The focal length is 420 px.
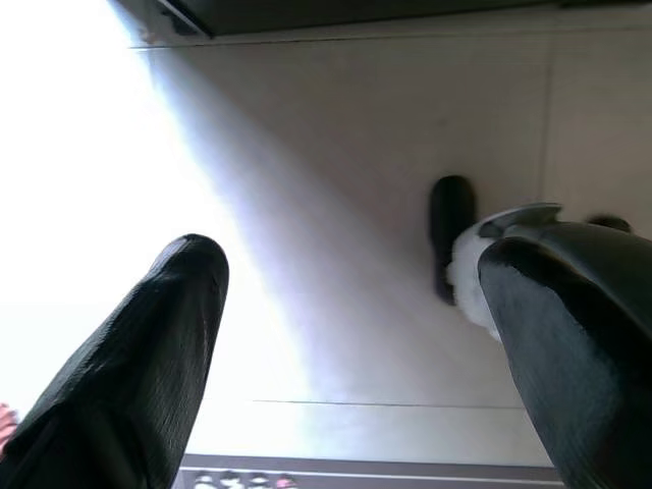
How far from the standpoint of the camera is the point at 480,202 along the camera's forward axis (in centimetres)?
64.0

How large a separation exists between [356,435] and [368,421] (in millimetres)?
40

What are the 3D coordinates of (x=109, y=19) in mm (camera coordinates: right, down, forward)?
(-339, -345, 636)

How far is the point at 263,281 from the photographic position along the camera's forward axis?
701 mm

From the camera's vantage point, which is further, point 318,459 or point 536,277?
point 318,459

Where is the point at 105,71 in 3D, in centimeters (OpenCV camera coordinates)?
(-35.4, -27.2, 65.3)

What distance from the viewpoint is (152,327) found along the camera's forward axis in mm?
66

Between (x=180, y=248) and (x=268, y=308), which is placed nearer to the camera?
(x=180, y=248)

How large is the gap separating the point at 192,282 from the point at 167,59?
2.203ft

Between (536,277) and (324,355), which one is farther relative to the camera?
(324,355)

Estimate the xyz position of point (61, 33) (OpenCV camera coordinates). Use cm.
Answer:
(-41.7, -32.8, 64.4)

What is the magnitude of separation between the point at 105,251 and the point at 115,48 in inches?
13.00

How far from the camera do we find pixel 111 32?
63.9 cm

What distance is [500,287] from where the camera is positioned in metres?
0.094

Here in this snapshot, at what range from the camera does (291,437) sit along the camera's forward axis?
0.775 metres

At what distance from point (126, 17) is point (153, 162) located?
0.722 feet

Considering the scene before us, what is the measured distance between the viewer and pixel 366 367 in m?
0.724

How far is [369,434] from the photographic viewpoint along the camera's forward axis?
2.532 ft

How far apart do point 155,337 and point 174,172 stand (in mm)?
663

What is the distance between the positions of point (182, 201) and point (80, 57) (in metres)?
0.271

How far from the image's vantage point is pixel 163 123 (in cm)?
66.3
